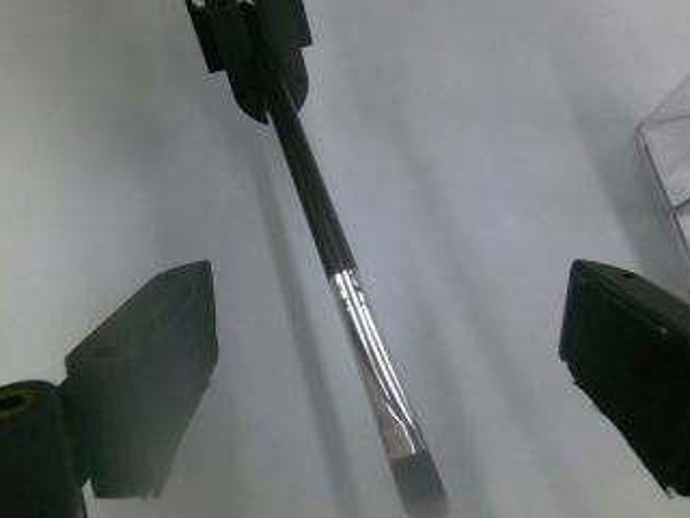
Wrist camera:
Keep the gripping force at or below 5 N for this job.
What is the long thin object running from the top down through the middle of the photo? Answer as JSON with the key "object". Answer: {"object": "brush"}
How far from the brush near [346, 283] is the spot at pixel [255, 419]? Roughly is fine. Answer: 9 cm
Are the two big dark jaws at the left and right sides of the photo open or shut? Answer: They are open, with a wide gap between them.
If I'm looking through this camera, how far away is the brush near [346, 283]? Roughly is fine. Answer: 11 cm
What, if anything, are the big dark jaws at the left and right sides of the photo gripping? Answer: They aren't gripping anything.
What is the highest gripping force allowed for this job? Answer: The highest gripping force allowed is 5 N.
